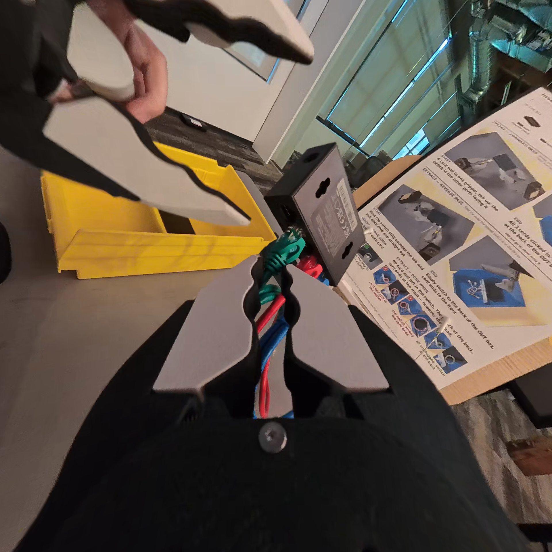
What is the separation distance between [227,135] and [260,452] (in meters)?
3.681

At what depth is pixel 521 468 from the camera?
204.3 centimetres

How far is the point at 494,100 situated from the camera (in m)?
4.469

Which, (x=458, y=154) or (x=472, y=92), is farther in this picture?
(x=472, y=92)

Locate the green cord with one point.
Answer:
[276, 259]

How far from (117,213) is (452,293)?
533 millimetres

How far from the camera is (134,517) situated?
40 mm

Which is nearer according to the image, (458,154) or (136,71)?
(136,71)

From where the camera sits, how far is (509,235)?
0.313 m

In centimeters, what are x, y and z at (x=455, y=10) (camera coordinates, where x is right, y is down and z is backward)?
(264.0, -389.4, -340.0)

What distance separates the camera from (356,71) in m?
3.479

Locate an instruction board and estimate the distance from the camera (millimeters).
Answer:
[466,268], 327 millimeters

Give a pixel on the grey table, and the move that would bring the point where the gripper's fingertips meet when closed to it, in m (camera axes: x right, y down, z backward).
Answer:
(59, 343), offset (-0.226, 0.078, -0.099)

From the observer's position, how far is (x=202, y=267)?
403 mm

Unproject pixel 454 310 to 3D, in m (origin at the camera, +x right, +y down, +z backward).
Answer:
(0.254, 0.050, -0.329)

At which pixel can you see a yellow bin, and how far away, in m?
(149, 239), 0.276 m

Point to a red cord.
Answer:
(309, 265)

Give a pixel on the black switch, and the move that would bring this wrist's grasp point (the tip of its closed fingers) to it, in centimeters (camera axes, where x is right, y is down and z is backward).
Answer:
[324,209], offset (3.2, -3.5, 0.0)

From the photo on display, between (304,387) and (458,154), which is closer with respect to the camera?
(304,387)

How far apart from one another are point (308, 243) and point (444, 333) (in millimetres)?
304

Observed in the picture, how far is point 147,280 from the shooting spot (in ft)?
1.128

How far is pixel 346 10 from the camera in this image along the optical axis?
2.380 metres

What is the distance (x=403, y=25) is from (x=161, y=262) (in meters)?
5.002
